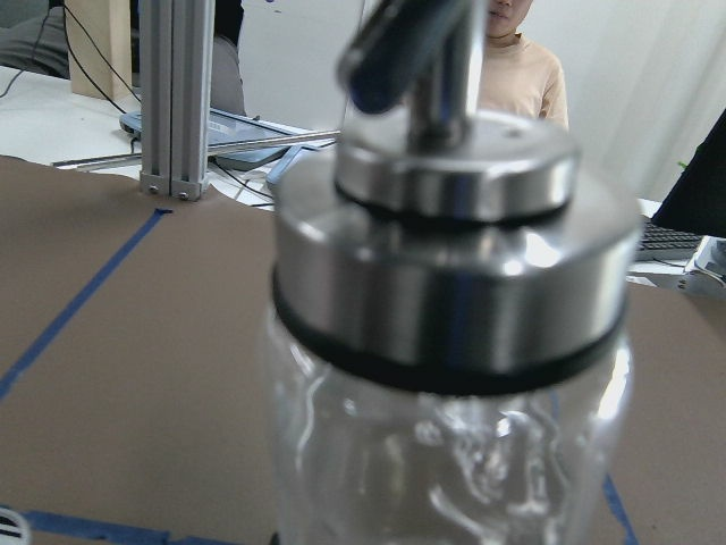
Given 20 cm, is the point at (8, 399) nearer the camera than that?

No

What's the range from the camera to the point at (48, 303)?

40.0 cm

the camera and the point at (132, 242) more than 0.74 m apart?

No

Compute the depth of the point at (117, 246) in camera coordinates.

48.2 cm

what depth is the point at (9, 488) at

27.2 cm

